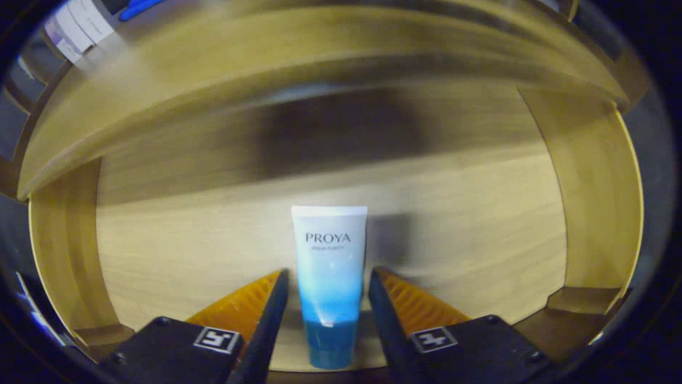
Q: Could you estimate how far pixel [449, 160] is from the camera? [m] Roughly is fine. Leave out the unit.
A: 0.14
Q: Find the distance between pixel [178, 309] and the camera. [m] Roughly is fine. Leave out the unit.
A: 0.12
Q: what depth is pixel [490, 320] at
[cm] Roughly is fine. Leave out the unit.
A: 7
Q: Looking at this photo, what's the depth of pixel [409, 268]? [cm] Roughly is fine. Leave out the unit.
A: 13
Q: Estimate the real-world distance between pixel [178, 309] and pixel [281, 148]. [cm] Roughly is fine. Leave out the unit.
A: 16
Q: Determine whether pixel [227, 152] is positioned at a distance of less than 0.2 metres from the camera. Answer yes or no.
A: yes
